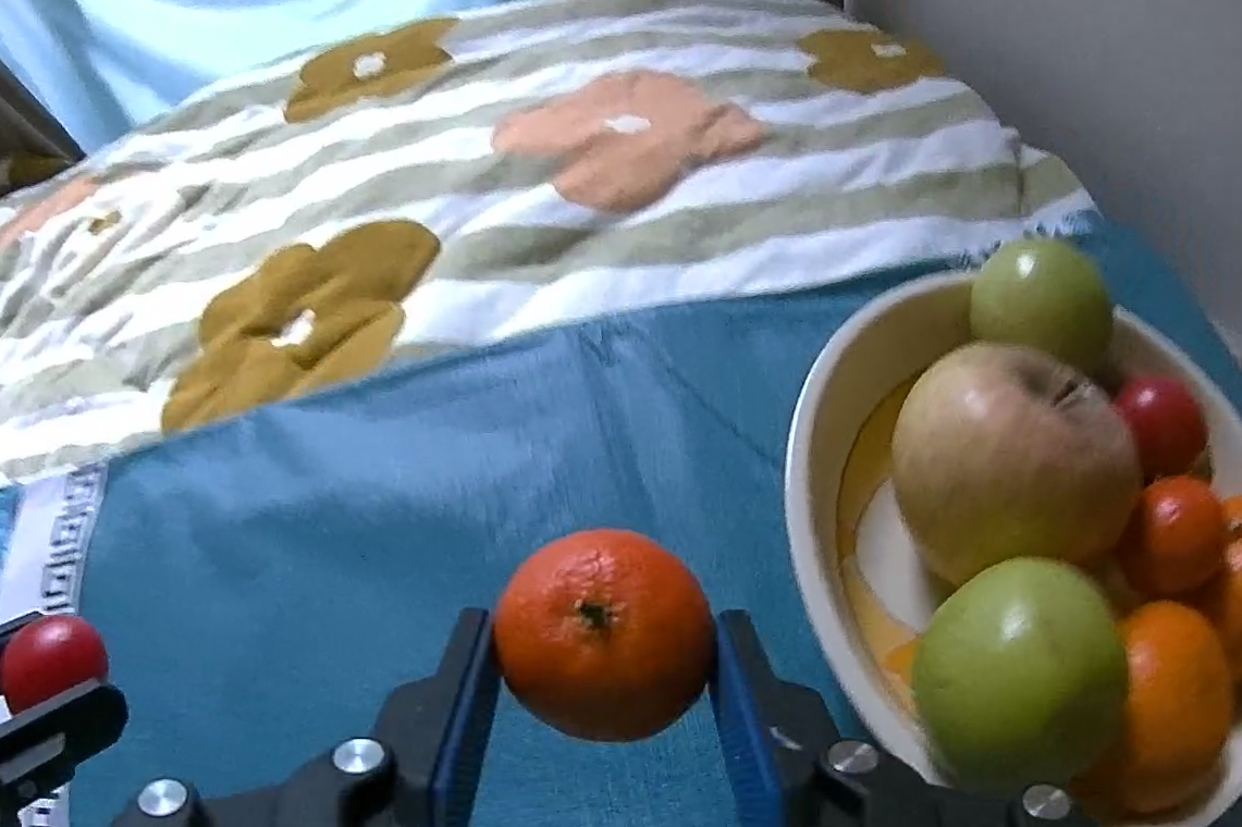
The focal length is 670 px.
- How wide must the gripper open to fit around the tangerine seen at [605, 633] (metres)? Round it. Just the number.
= 0.04
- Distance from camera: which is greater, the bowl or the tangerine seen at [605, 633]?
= bowl
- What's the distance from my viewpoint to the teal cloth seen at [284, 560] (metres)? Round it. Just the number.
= 0.21
